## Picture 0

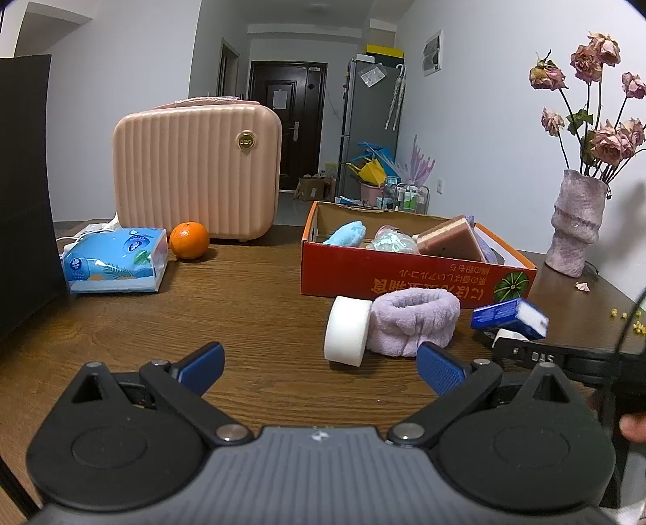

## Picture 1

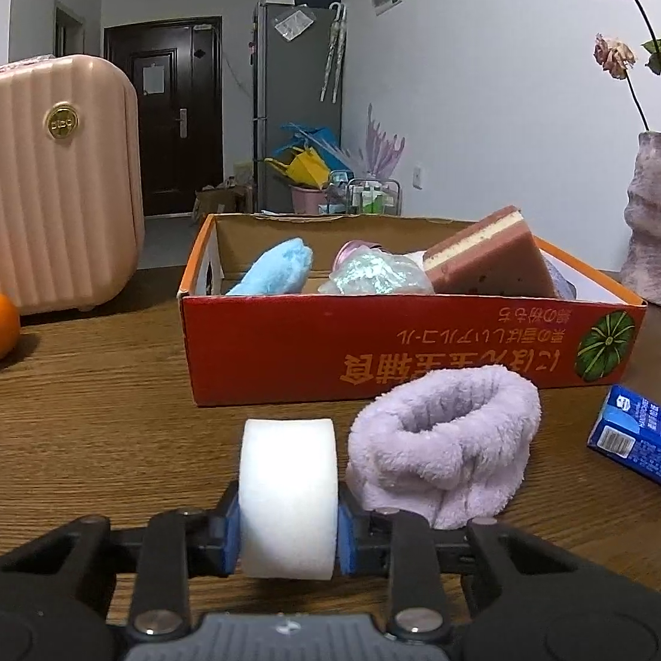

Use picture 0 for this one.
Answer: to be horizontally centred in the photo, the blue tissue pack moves right.
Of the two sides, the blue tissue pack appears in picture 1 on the right.
